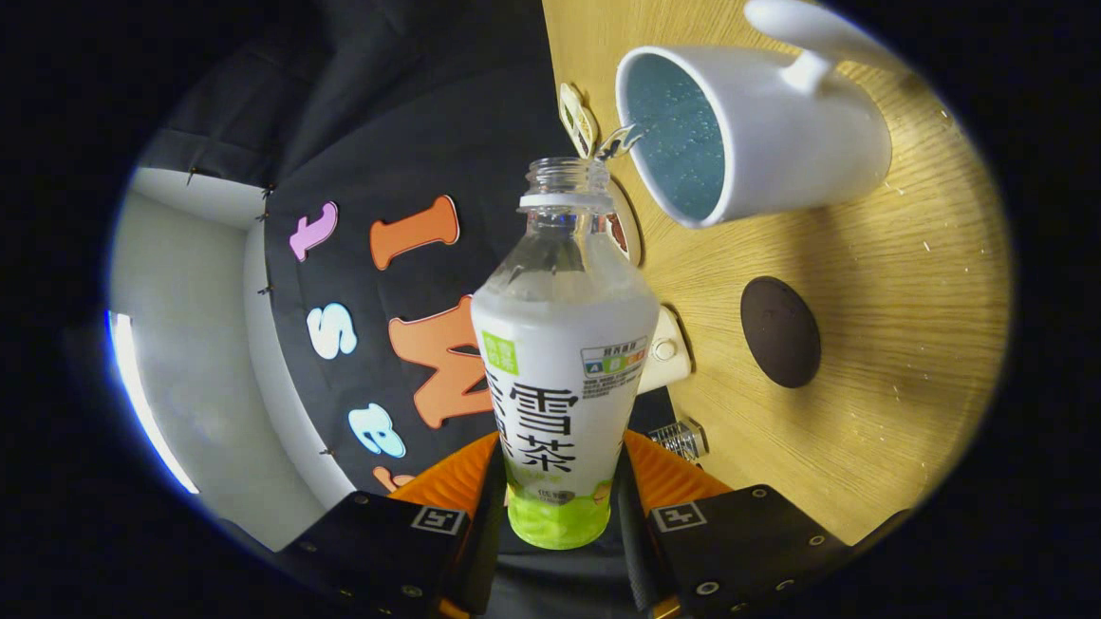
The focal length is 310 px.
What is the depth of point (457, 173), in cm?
75.0
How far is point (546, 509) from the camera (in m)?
0.107
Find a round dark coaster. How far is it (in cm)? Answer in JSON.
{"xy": [780, 331], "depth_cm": 18.8}
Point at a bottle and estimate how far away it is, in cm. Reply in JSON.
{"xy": [561, 347], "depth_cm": 7.6}
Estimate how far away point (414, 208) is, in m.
0.765
